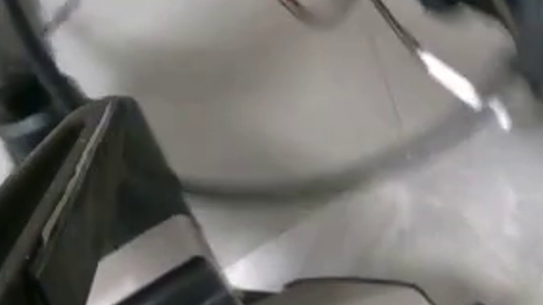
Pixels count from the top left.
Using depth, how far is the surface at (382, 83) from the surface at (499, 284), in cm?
About 34.7 centimeters
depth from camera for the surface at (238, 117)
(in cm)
About 91.9 centimeters
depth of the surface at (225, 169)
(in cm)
About 96.7 centimeters
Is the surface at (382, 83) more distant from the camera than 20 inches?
Yep
